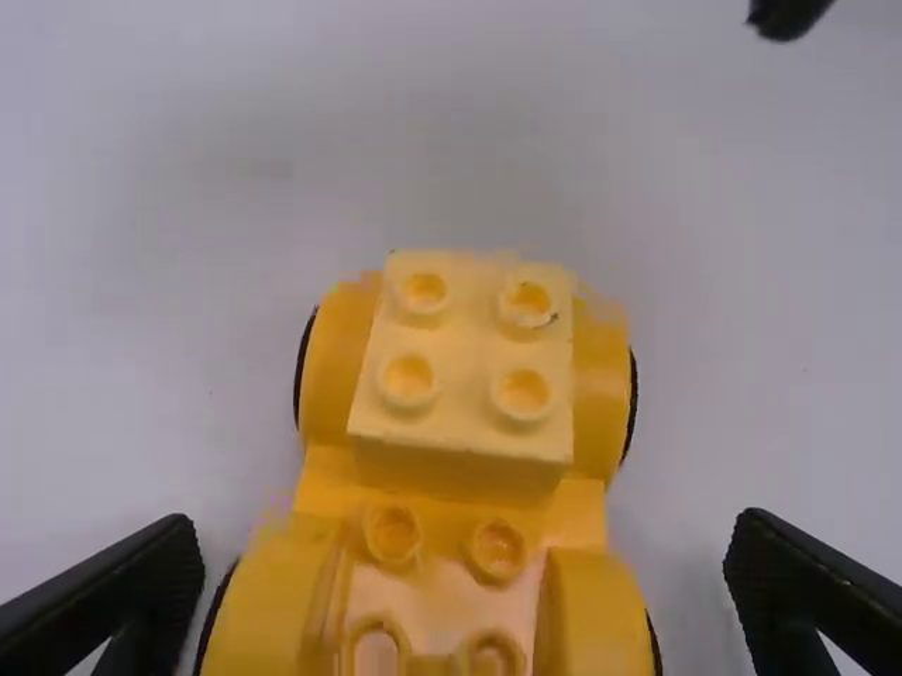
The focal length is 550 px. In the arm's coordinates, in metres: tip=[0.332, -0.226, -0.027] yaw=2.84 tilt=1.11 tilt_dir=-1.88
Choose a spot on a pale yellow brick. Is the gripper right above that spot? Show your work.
Pale yellow brick: pixel (462, 359)
Where the gripper would land: (465, 542)
Offset right in the picture ≈ -0.001 m
Offset up in the picture ≈ 0.017 m
Picture right, in the arm's axes = (cos(yaw), sin(yaw)) = (cos(2.84), sin(2.84)) = (-0.955, 0.297)
Picture up, in the arm's axes = (-sin(yaw), cos(yaw)) = (-0.297, -0.955)
Move = offset right × picture right + offset up × picture up = -0.001 × (-0.955, 0.297) + 0.017 × (-0.297, -0.955) = (-0.004, -0.017) m
New position = tip + move = (0.332, -0.226) + (-0.004, -0.017) = (0.328, -0.243) m
Distance to move = √((-0.004)² + (-0.017)²) = 0.017 m
Lined up (within 0.02 m)? 0.017 < 0.02, so yes
